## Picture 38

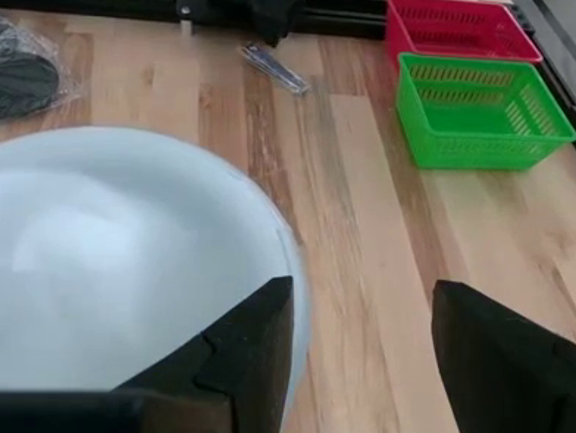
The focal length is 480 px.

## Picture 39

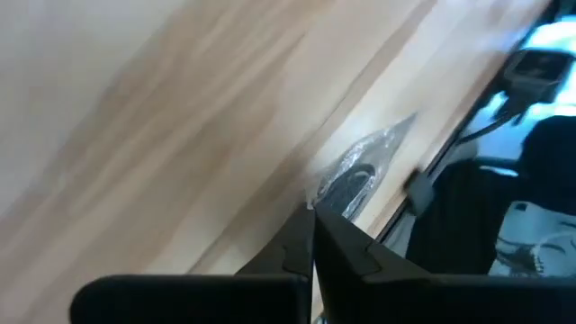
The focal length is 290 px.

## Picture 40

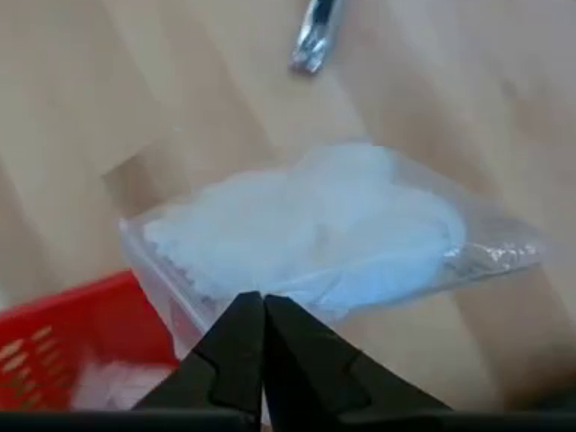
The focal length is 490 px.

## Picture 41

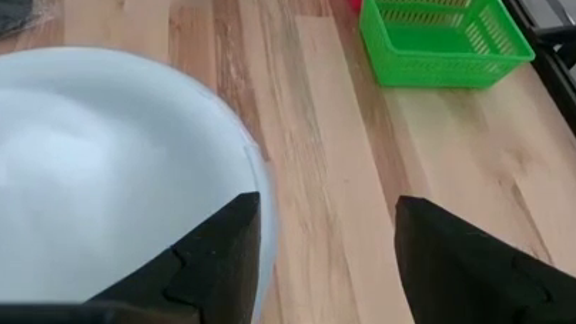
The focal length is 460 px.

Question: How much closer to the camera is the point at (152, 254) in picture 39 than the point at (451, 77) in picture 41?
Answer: 31 centimetres

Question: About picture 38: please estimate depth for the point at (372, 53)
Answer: 55 centimetres

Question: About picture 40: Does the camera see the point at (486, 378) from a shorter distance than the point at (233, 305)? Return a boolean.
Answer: False

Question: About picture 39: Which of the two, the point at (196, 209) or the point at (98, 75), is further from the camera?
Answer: The point at (196, 209)

